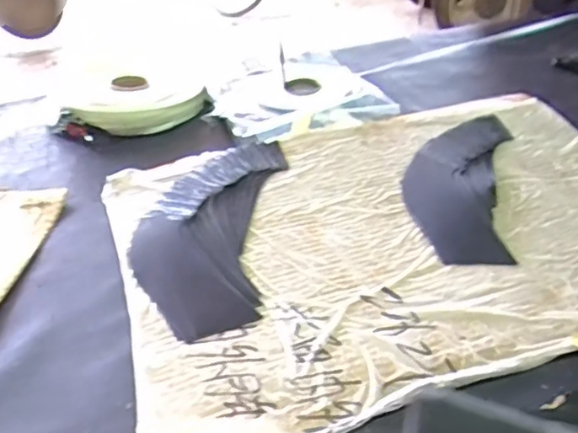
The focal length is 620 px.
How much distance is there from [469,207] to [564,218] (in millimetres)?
83

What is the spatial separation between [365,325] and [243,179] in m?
0.21

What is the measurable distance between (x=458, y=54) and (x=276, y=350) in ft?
1.94

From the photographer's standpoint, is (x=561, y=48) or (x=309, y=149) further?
(x=561, y=48)

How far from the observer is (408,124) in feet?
2.20

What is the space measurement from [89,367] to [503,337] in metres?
0.29

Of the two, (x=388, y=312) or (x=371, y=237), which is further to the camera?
(x=371, y=237)

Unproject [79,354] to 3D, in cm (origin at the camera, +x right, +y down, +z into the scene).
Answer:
(-14.9, 9.8, 44.1)

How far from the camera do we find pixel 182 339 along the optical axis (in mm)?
443

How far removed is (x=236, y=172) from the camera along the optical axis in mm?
598

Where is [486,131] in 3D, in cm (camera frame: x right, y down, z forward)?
(21.5, -9.2, 67.2)

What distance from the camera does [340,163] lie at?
616 millimetres

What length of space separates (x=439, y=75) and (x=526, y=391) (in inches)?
20.48

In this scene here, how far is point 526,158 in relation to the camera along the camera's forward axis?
62.7 cm

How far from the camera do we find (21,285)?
20.32 inches

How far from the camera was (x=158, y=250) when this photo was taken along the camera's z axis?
0.51 meters

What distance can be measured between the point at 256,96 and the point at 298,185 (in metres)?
0.21

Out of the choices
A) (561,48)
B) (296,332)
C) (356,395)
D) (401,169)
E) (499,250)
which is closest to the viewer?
(356,395)

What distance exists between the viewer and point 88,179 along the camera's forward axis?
2.147ft

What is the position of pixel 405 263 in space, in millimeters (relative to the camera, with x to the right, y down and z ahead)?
(95, 38, 503)

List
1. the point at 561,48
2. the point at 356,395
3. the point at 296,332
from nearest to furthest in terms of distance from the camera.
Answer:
the point at 356,395
the point at 296,332
the point at 561,48

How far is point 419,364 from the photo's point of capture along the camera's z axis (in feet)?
1.36

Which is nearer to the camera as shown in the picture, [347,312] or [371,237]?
[347,312]
